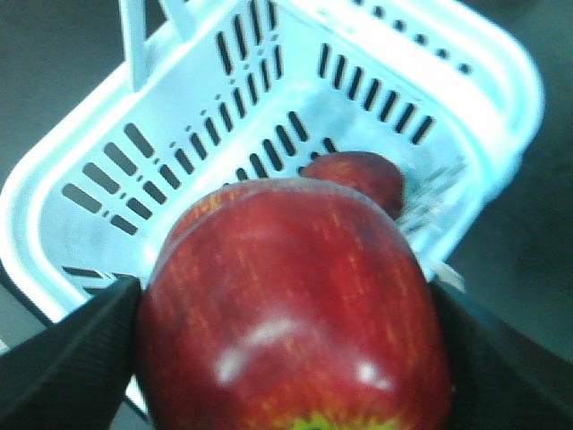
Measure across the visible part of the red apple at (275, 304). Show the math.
Physical size ≈ 6.8 cm
Opposite edges: (141, 304), (431, 304)
Apparent size = 431 - 141 = 290 px
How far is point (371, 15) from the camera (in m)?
0.276
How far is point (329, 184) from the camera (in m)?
0.114
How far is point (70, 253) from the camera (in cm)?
27.5
